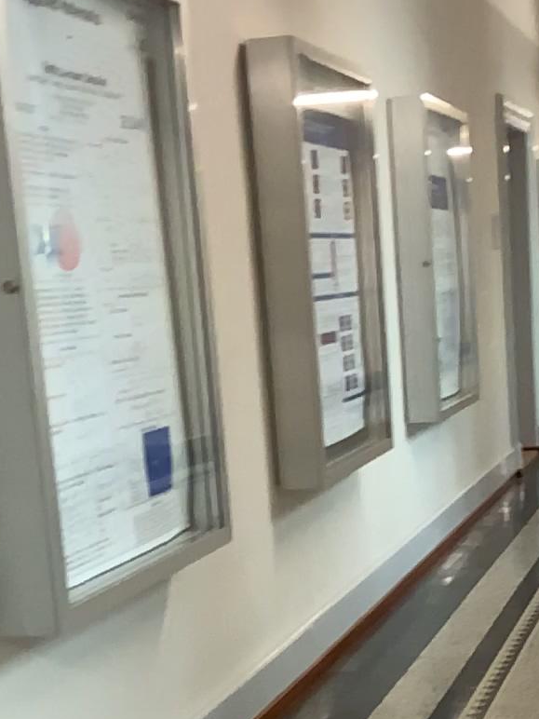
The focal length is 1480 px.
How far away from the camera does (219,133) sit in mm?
4648

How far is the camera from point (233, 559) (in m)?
4.47

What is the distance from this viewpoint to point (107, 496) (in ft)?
11.9

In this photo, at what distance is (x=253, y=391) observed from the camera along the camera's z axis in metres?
4.74

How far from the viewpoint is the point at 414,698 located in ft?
15.9

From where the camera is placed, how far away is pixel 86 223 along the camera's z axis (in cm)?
362
